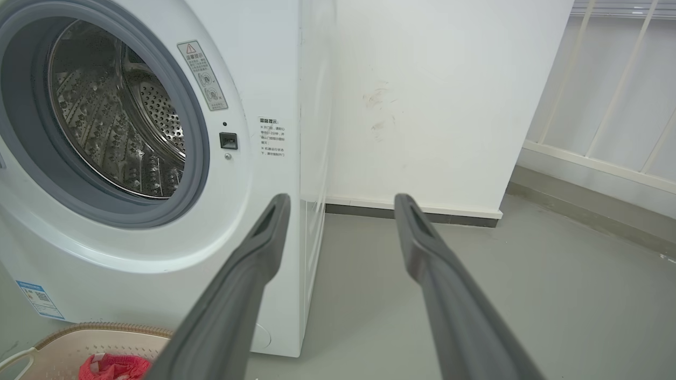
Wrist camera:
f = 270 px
* **closest between the surface at (191, 34) and the surface at (371, 32):** The surface at (191, 34).
* **the wall at (426, 103) camera range:** 87.8 centimeters.
* **measured distance the wall at (426, 103) to the surface at (355, 227):** 51.0 centimeters.
* **the surface at (97, 54) distance from viewpoint:** 57.3 centimeters.
* **real distance the surface at (116, 243) to the surface at (97, 54):** 44.3 centimeters.
* **camera-to-surface at (367, 16) distance:** 77.7 centimeters.
* **the surface at (116, 243) depth from viewpoint:** 46.0 centimeters.
* **farther object (the surface at (355, 227) | the surface at (286, 48)):** The surface at (355, 227).
